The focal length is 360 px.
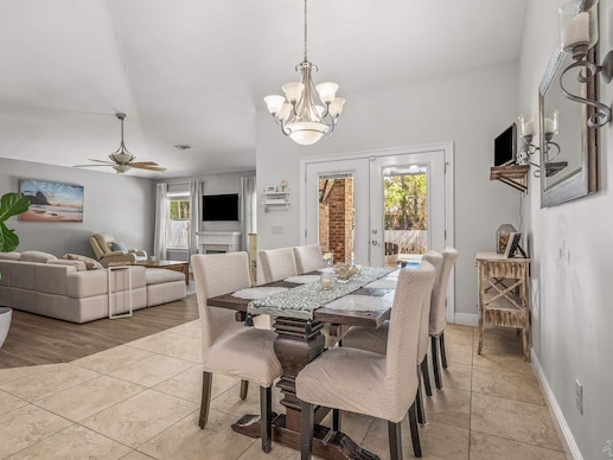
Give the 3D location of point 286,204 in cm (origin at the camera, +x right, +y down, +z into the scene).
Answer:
(-29, -36, 506)

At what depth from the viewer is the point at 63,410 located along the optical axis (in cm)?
214

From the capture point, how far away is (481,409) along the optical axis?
224 cm

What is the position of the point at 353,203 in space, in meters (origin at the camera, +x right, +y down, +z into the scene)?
(0.60, -0.34, 4.64)

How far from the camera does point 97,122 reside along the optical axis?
5.62m

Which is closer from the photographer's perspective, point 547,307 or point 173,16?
point 547,307

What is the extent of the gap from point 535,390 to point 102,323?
431 centimetres

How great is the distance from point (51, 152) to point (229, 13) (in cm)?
561

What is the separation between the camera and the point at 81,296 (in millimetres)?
4108

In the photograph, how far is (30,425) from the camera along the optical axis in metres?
1.98

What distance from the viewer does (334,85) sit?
2619 millimetres

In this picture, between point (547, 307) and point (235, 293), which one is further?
point (547, 307)

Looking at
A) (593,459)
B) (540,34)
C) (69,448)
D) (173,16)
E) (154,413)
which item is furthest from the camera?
(173,16)

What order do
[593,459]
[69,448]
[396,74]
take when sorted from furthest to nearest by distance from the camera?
1. [396,74]
2. [69,448]
3. [593,459]

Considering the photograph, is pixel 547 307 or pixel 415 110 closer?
pixel 547 307

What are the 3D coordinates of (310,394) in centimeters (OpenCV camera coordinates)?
(1, 72, 160)

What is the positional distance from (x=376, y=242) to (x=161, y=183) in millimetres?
7465

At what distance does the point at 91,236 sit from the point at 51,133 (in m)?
3.07

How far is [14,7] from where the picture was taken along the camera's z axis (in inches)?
119

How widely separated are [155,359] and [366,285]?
1.95 meters

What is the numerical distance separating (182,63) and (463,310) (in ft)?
13.9

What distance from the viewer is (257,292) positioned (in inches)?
80.4

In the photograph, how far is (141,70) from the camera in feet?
13.7
